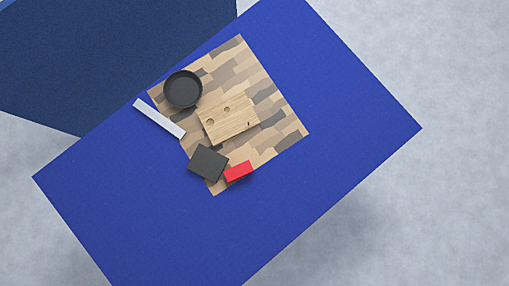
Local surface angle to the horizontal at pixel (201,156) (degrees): 0
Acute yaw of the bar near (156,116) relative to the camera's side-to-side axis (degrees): 35
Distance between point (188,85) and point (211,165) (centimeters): 23.9
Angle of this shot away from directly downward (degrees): 8
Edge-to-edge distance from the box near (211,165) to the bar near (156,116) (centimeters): 5.0
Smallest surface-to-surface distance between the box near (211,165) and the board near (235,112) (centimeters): 1.0
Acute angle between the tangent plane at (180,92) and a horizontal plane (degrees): 0
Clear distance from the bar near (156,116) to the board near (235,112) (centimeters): 4.9
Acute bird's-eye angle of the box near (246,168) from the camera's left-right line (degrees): 25
